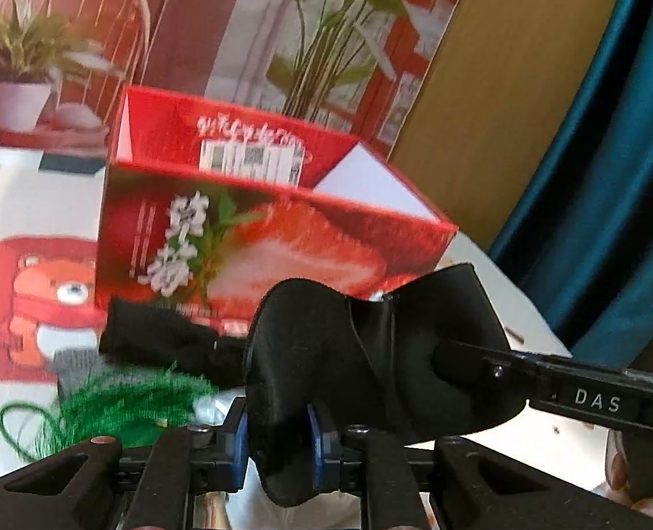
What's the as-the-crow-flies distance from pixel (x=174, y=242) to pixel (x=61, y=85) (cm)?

47.5 cm.

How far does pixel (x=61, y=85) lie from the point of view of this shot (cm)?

54.2 cm.

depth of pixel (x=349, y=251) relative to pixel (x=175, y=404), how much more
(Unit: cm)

13.2 cm.

